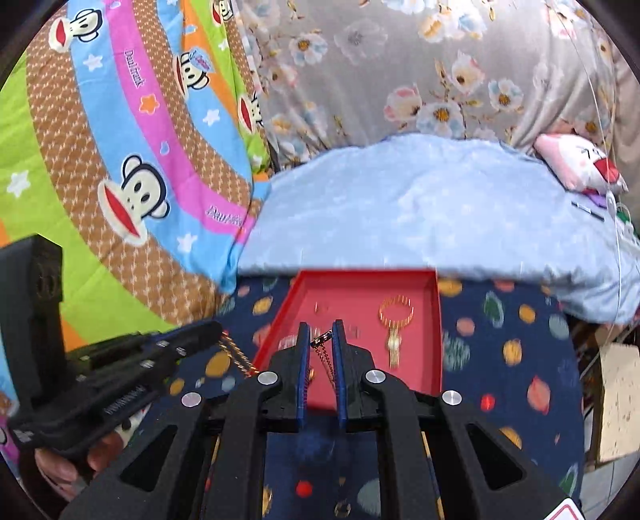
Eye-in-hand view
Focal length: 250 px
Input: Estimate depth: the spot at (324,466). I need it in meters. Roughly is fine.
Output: ~0.22 m
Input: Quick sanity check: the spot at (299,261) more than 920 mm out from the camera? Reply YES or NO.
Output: NO
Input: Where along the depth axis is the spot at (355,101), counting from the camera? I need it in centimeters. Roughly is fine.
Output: ~90 cm
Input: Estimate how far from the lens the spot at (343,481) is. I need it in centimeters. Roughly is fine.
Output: ~21 cm
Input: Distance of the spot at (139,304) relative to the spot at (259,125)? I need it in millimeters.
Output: ~863 mm
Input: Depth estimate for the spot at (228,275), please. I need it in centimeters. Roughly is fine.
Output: ~53 cm
